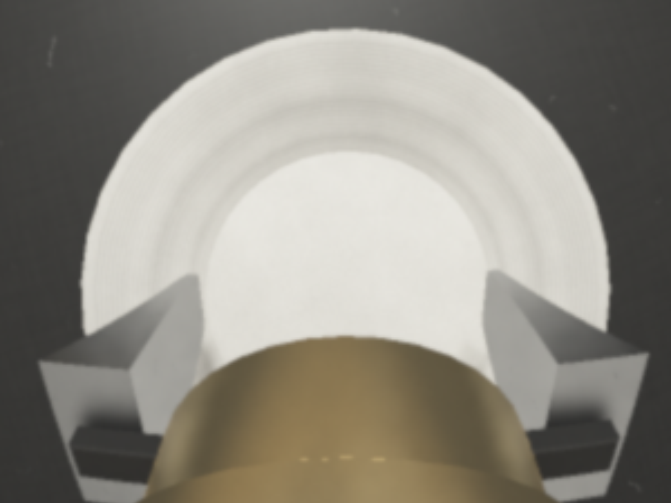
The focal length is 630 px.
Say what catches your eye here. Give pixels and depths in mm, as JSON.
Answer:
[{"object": "plate", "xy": [345, 200], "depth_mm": 178}]

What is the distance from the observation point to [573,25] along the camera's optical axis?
0.612ft

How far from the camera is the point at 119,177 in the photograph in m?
0.161

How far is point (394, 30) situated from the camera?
0.603 ft

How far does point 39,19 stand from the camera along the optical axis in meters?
0.178

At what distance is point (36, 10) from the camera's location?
178 millimetres

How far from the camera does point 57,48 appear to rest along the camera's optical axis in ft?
0.586

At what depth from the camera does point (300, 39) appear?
0.164 m

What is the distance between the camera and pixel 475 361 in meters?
0.178

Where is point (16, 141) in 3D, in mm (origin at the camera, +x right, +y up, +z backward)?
(-100, 31, -178)

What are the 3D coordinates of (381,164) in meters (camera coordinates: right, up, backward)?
(0.013, 0.025, -0.179)
